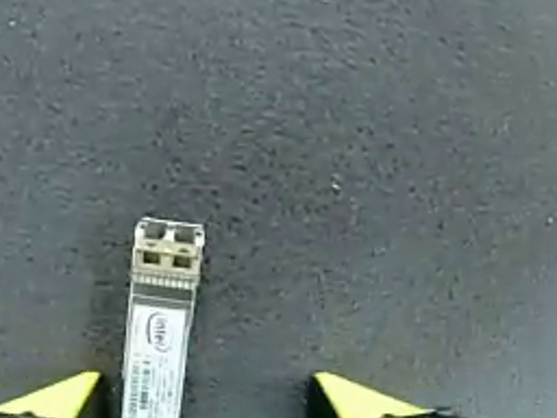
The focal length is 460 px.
Measured from the camera, the optical module near (159, 336) is 0.089 m away.
The camera sees the surface at (527, 81) at a depth of 0.102 m.
Relative to the camera, the surface at (338, 284) sits at a depth of 0.099 m.
In the real scene, the optical module near (159, 336) and the surface at (168, 123) are separated by 0.044 m, point to point.
From the viewpoint of this photo, the surface at (366, 1) is 0.096 m away.
Going straight from the surface at (218, 247) to the surface at (527, 81) covers 0.088 m.
The estimated depth of the surface at (218, 247) from the camera is 0.094 m.
